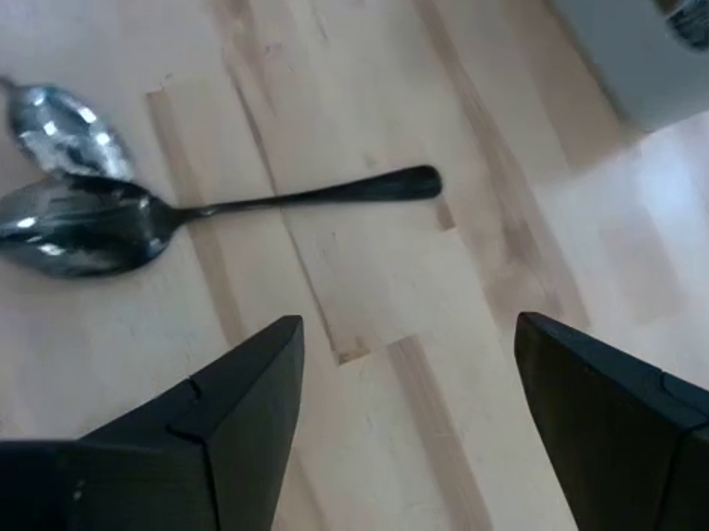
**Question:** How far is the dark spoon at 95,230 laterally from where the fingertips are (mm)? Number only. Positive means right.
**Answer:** -122

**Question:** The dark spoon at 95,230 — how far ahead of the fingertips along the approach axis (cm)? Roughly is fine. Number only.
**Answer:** 9

